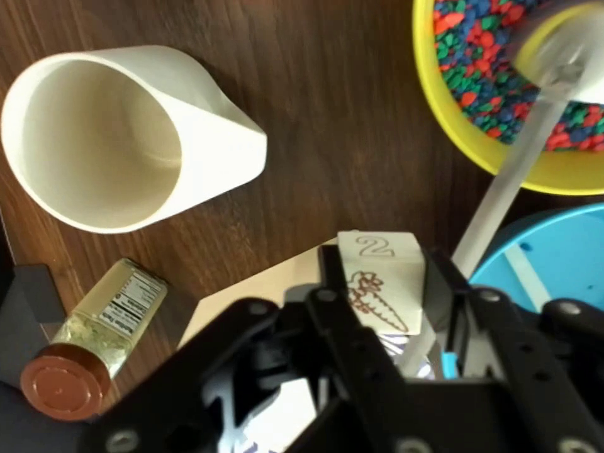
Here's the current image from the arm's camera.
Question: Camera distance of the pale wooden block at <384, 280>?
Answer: 163 millimeters

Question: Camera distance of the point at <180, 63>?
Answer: 247 millimeters

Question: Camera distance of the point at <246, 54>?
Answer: 277 millimeters

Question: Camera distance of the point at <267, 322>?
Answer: 114 millimeters

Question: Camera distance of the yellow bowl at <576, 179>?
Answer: 240 millimeters

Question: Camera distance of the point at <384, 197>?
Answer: 308 millimeters

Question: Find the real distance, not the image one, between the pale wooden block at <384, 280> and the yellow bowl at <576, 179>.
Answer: 143 millimeters

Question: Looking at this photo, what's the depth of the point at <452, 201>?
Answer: 307 millimeters

